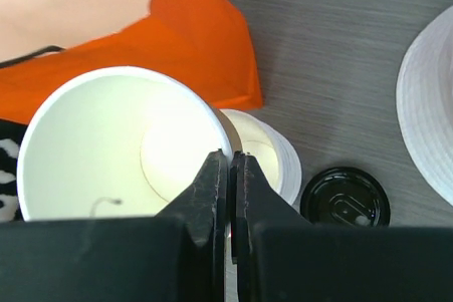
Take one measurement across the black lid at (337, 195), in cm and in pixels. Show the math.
True span ≈ 8.3 cm
Edge pixels: (304, 192), (387, 200)
Span in the image = √((387 − 304)² + (200 − 192)²) = 83 px
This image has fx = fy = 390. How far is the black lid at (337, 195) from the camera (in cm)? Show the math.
Depth = focal length × true span ÷ span in the image = 390 × 8.3 ÷ 83 = 39.0 cm
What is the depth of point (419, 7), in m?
0.437
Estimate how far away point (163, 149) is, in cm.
20.7
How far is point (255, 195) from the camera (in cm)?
10.0
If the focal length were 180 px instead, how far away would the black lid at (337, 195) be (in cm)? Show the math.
Depth = focal length × true span ÷ span in the image = 180 × 8.3 ÷ 83 = 18.0 cm
